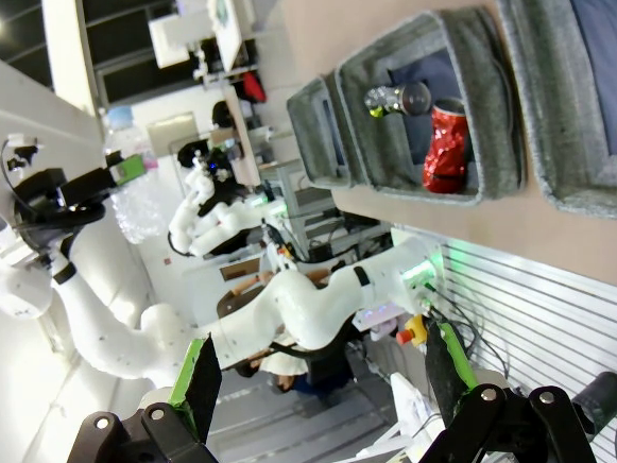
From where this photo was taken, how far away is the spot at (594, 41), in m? 0.239m
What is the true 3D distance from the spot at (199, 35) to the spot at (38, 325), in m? 3.547m
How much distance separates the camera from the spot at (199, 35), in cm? 404.9cm
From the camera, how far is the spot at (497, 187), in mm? 380mm
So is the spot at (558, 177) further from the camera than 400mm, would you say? no
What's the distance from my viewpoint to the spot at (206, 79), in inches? 192.4in
